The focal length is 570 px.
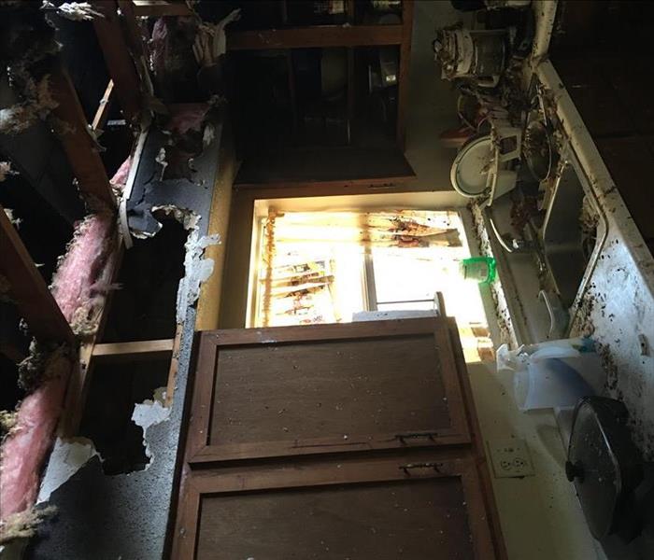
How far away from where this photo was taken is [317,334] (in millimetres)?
1803

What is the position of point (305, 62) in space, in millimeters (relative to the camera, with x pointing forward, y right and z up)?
(2641, -101, 1004)

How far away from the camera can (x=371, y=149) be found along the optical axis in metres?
2.78

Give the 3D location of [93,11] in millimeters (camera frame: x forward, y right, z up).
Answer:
(2002, -813, 937)

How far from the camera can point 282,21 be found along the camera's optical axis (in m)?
2.45

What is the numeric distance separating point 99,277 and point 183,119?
0.80 meters

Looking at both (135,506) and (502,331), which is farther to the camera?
(502,331)

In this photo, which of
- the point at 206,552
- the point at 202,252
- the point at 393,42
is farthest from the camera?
the point at 393,42

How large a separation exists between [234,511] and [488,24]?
2131 millimetres

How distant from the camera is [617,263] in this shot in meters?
1.66

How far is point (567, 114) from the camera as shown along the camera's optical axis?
6.49 feet

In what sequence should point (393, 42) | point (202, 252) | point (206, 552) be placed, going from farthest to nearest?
point (393, 42) > point (202, 252) > point (206, 552)

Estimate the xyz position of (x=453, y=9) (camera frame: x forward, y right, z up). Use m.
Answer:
(2.96, 0.65, 1.39)

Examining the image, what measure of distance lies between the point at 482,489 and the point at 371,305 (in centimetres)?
107

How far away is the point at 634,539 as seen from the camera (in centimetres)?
154

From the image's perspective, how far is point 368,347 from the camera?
5.86 feet

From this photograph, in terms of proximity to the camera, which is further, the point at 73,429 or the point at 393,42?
the point at 393,42

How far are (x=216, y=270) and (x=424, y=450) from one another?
1.05m

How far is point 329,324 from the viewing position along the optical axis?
183 centimetres

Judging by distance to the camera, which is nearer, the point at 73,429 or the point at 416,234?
the point at 73,429

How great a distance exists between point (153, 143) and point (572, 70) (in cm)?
165

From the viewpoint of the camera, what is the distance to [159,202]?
218cm

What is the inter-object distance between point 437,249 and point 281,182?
2.58 feet
